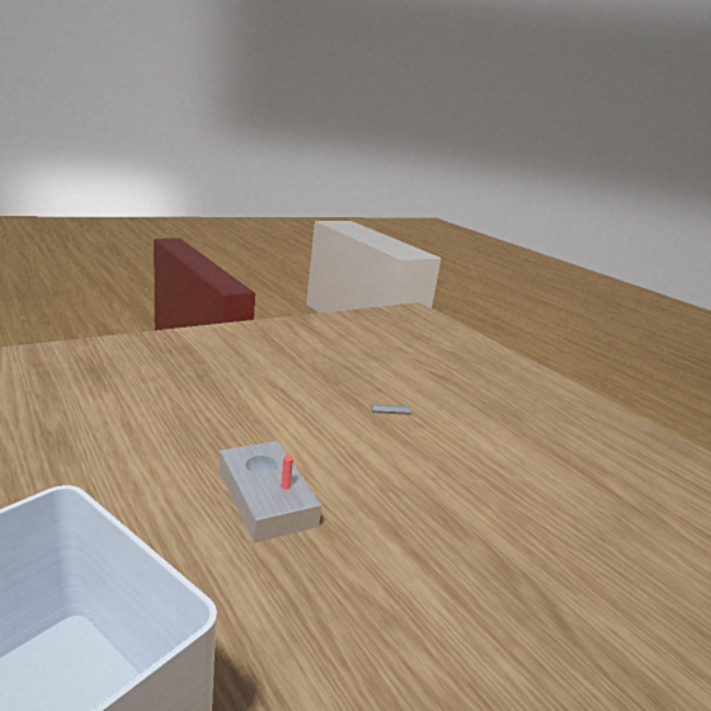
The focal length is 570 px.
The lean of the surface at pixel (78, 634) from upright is 90°.
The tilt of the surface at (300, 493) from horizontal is 0°.
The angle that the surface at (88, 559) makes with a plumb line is 0°.
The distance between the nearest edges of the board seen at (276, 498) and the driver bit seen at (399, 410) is 4 inches.
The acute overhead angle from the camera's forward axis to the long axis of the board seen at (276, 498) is 31°.
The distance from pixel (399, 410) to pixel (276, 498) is 6 inches.
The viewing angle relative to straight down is 66°.
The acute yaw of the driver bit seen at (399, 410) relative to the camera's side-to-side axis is 6°.
